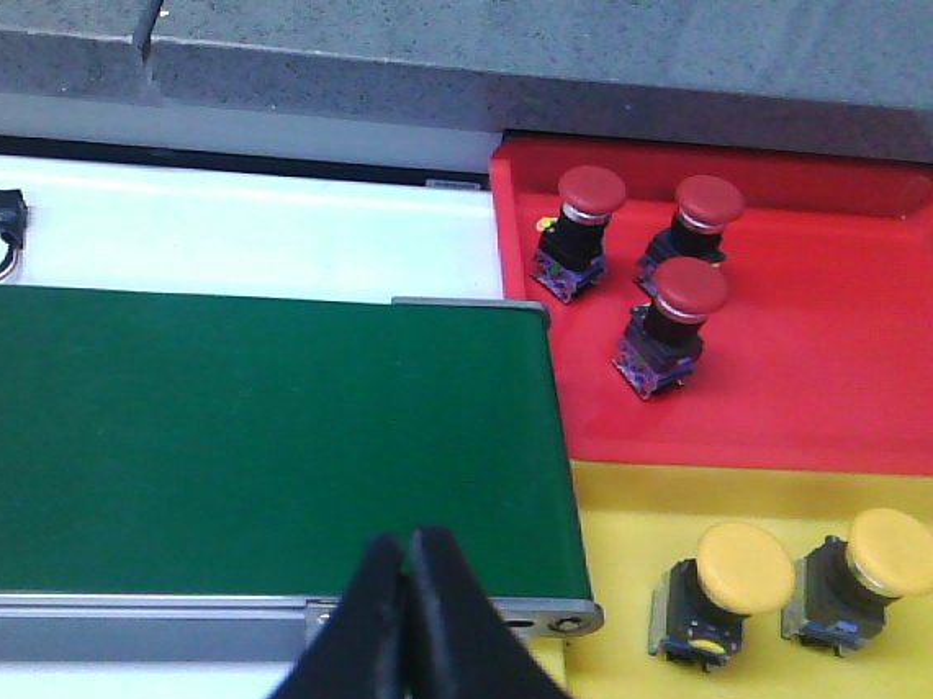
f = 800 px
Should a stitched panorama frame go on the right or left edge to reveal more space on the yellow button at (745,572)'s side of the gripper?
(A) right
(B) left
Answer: A
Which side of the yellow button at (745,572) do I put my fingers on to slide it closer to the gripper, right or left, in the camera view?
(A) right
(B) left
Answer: A
